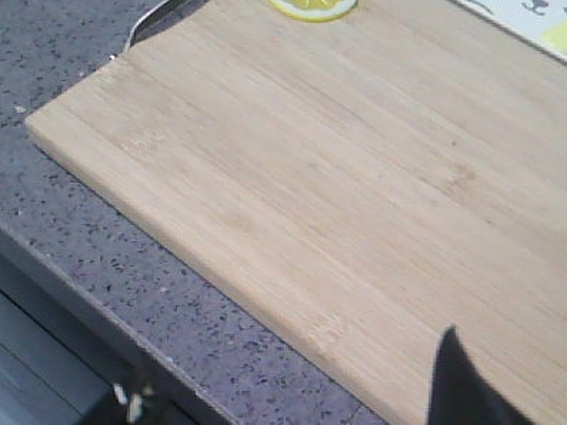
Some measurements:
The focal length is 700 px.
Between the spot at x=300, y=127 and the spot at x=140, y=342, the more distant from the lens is the spot at x=300, y=127.
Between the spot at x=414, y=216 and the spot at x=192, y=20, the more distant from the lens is the spot at x=192, y=20.
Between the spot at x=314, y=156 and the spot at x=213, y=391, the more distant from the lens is the spot at x=314, y=156.
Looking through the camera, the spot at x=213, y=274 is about 12.7 in away.
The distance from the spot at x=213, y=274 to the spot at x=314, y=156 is 3.3 in.
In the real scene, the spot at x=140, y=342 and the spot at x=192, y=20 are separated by 7.6 in, point to point.
